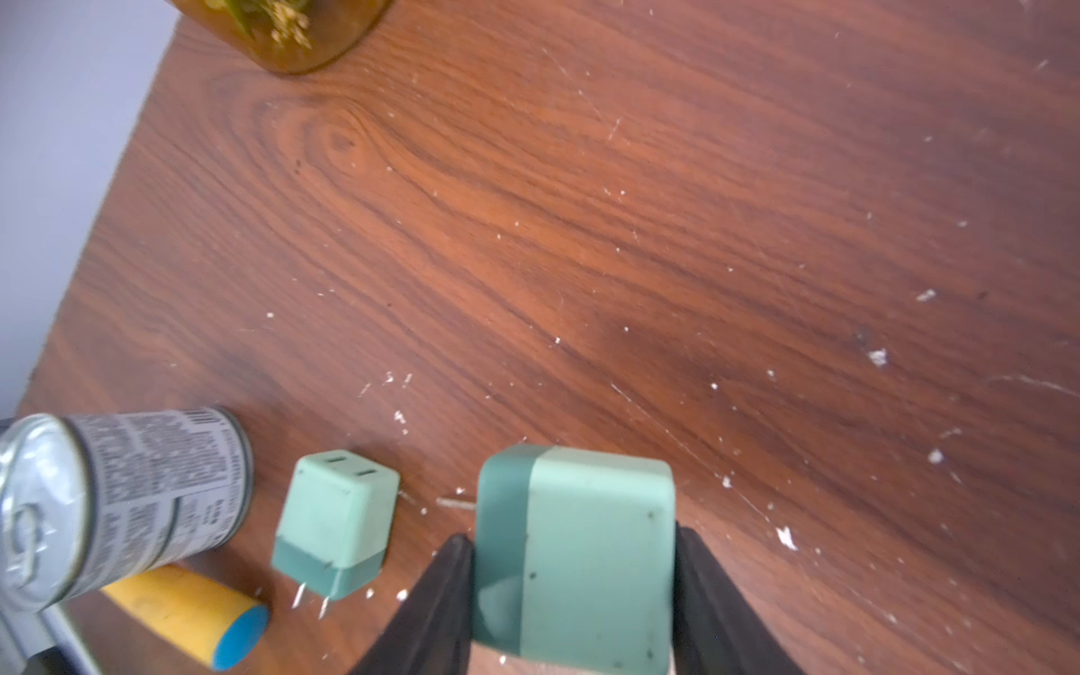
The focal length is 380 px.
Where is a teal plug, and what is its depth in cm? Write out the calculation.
Pixel: (343, 490)
Edges: (280, 519), (385, 549)
Size in the image = √((385 − 280)² + (549 − 519)²) = 109 px
Real size ≈ 4.7 cm
Depth = focal length × real size ÷ size in the image = 380 × 4.7 ÷ 109 = 16.4 cm
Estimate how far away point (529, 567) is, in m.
0.09
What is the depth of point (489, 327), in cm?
18.5
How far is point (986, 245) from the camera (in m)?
0.13
